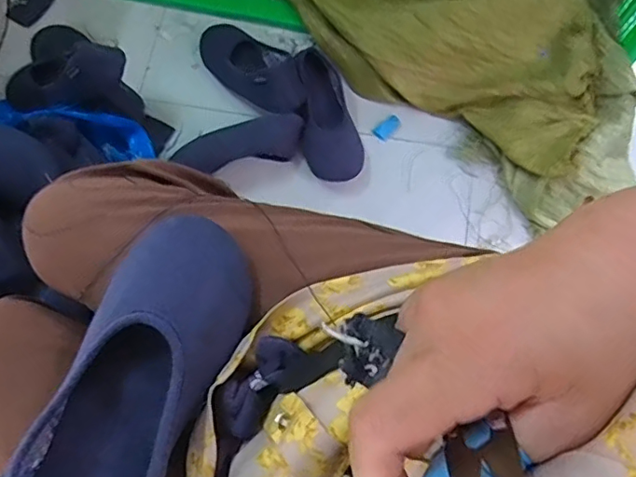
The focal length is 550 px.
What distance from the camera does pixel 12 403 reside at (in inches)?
14.96

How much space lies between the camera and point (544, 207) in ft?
3.020

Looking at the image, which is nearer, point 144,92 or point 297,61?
point 297,61

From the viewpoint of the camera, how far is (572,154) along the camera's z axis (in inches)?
34.76

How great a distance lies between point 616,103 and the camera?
936mm

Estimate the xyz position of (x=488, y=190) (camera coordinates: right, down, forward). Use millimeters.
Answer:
(293, -83, 946)

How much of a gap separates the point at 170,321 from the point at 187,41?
0.822m

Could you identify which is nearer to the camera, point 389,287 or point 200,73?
point 389,287

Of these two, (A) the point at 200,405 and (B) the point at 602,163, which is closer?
(A) the point at 200,405

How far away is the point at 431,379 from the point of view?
0.168m

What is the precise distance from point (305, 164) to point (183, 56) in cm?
32.1

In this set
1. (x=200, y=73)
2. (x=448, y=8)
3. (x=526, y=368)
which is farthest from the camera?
(x=200, y=73)

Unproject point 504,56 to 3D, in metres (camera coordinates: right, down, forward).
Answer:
(0.313, -0.307, 0.925)

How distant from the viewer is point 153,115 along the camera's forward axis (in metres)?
0.987

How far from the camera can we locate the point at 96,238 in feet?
1.349

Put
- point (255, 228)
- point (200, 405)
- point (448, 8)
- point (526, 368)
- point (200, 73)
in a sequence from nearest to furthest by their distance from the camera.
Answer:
point (526, 368), point (200, 405), point (255, 228), point (448, 8), point (200, 73)

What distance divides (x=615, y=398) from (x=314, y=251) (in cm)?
25.3

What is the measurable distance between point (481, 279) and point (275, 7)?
3.160 feet

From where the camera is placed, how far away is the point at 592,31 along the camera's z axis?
3.012ft

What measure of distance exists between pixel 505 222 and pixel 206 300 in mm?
699

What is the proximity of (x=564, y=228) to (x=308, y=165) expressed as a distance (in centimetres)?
73.8

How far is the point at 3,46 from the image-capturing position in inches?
40.73

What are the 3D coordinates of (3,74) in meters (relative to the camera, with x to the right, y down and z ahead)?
(-0.595, -0.310, 1.040)
